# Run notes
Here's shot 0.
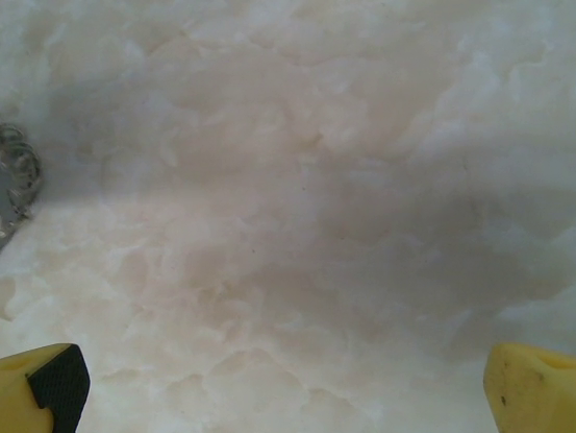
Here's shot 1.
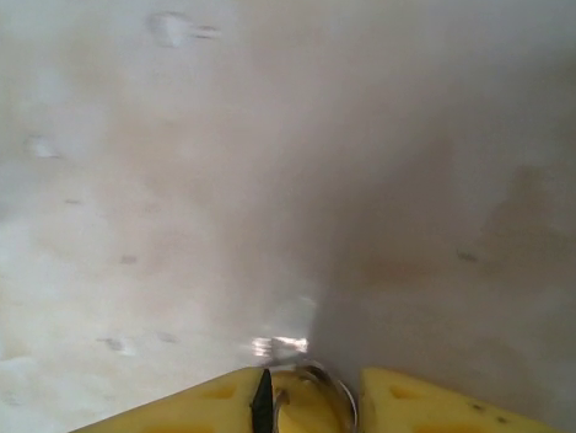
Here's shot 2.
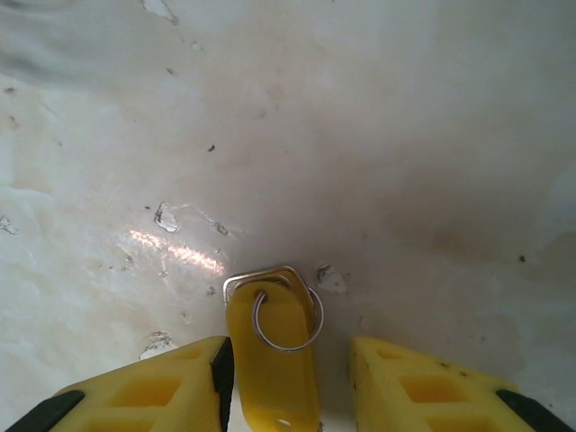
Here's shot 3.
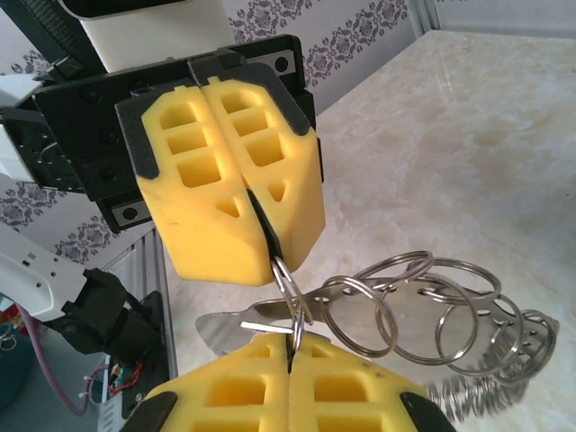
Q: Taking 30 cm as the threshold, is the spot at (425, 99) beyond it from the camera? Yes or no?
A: yes
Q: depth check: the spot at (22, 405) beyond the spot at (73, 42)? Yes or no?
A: yes
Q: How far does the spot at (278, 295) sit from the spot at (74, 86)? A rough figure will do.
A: 37 cm
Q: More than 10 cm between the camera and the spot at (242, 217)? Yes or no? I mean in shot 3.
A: no
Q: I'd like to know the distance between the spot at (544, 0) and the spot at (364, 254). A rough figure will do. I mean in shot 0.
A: 14 cm
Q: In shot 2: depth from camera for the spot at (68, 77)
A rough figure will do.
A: 10 cm
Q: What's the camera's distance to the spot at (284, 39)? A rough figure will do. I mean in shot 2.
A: 8 cm
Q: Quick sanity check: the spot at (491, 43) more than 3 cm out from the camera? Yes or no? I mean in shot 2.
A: yes
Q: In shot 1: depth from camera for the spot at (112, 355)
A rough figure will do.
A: 13 cm
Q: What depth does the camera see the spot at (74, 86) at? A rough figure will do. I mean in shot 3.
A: 12 cm
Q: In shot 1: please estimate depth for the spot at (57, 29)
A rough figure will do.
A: 12 cm
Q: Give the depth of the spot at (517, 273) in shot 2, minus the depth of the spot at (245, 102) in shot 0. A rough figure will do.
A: -15 cm
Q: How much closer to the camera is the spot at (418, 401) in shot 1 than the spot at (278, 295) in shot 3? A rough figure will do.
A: 38 cm
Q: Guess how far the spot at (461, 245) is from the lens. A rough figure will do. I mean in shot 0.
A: 17 cm
